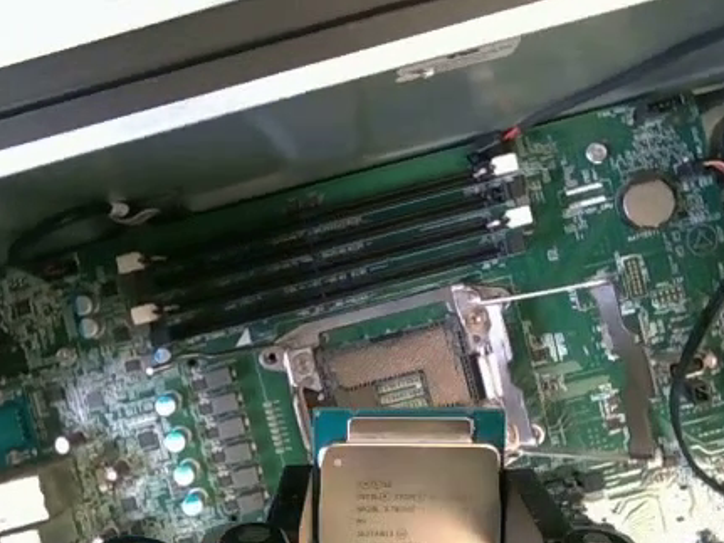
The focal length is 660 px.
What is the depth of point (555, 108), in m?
0.244
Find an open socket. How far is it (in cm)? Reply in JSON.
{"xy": [403, 365], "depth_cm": 26.4}
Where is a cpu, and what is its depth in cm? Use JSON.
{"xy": [407, 520], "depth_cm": 13.6}
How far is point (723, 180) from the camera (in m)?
0.267
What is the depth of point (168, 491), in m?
0.275
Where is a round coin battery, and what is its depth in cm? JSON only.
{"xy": [644, 202], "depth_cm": 26.2}
